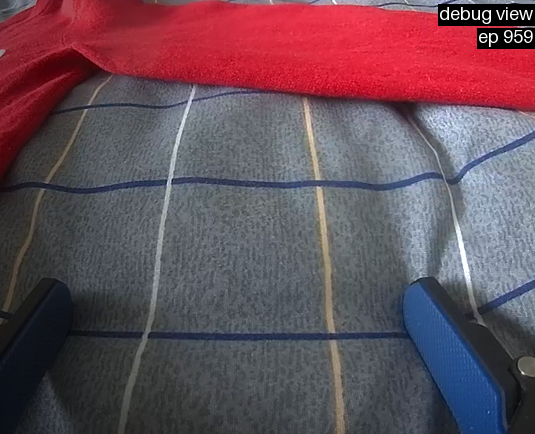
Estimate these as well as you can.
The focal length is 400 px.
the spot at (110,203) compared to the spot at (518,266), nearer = the spot at (518,266)
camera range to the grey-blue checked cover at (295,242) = 0.115 meters
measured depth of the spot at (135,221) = 0.120 meters
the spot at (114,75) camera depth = 0.184 meters
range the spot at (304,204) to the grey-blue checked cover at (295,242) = 0.015 meters
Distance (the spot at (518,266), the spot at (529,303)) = 0.013 meters
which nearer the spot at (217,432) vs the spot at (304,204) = the spot at (217,432)
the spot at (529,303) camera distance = 0.092 meters
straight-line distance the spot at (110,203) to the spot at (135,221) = 0.013 meters
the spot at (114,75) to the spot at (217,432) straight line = 0.173 meters
